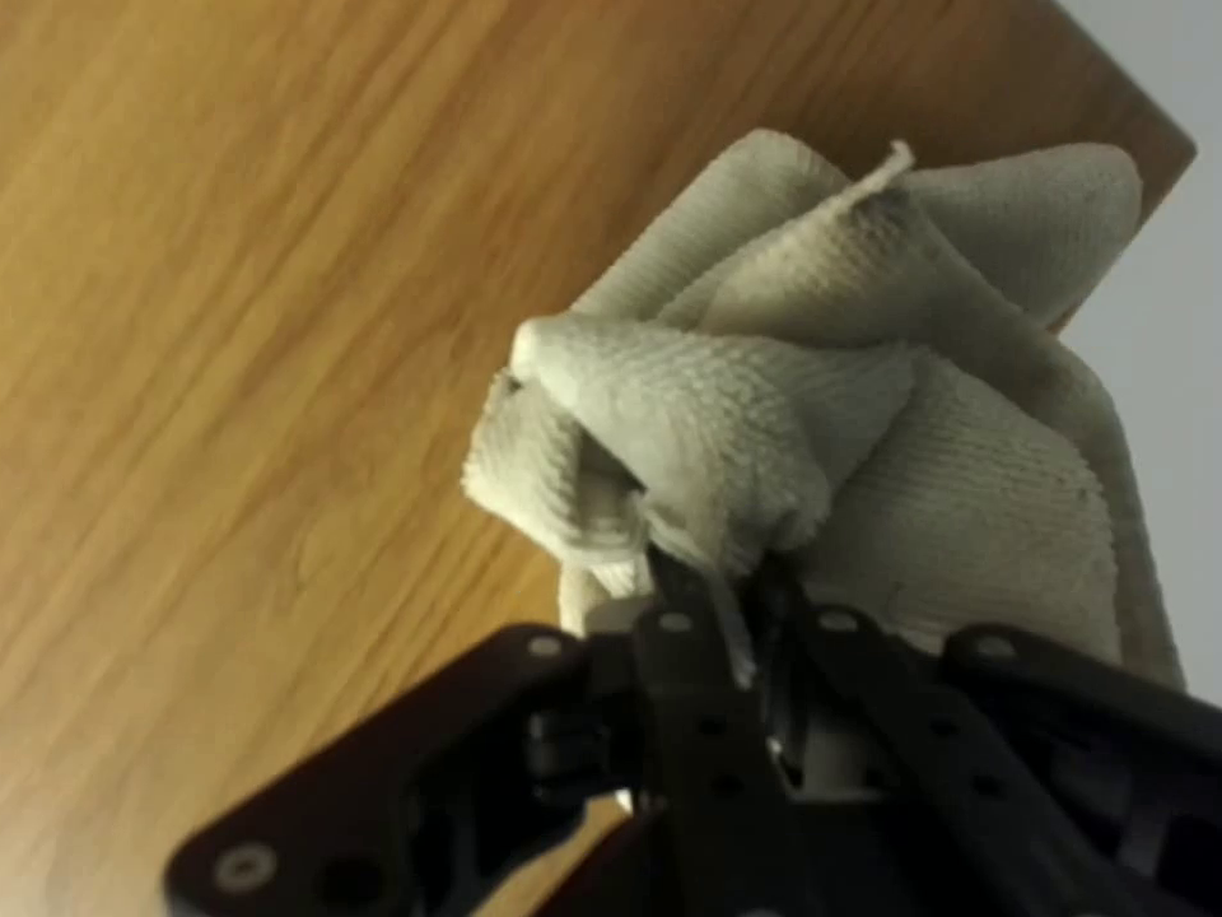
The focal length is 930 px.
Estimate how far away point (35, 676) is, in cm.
18.4
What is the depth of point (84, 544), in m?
0.180
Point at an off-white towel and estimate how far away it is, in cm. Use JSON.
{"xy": [806, 392], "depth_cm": 14.7}
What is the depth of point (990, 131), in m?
0.191
